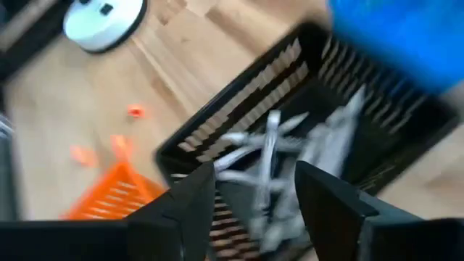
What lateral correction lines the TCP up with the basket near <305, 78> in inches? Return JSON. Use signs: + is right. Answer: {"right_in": 1.9}
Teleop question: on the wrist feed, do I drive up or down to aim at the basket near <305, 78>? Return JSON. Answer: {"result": "up"}
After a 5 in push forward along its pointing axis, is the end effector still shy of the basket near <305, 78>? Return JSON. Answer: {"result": false}
